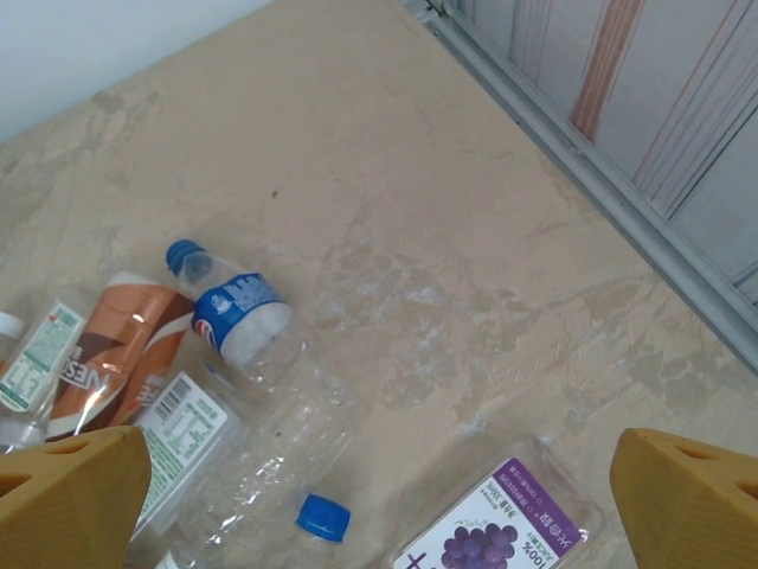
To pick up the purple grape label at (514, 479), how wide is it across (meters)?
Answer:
0.018 meters
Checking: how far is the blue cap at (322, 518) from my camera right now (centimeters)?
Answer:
27.4 centimeters
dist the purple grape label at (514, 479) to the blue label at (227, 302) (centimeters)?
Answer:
22.1 centimeters
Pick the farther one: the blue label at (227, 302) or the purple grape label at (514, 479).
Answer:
the blue label
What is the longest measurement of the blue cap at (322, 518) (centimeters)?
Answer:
2.9 centimeters
